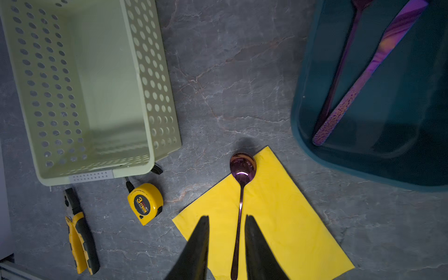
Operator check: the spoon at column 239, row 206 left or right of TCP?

That's right.

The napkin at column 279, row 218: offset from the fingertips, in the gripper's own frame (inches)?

It's 3.2 inches to the right, 4.9 inches down and 3.7 inches forward.

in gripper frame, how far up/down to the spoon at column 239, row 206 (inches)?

The TCP, moving up or down in the gripper's frame to center on the spoon at column 239, row 206, needs to go 4.6 inches down.

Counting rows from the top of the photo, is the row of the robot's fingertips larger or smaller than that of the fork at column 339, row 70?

The row number is larger for the robot's fingertips.

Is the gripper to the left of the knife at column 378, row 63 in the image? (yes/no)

Yes

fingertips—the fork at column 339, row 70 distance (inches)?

My estimate: 8.5 inches.

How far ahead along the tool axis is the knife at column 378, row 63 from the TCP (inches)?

About 5.5 inches.

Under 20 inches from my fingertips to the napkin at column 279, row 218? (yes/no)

Yes

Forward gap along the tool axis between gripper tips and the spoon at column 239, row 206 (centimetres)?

11.1 centimetres in the pointing direction.

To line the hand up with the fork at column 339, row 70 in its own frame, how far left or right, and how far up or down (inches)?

To line the gripper up with the fork at column 339, row 70 in its own frame, it should move 5.6 inches to the right and 2.6 inches up.

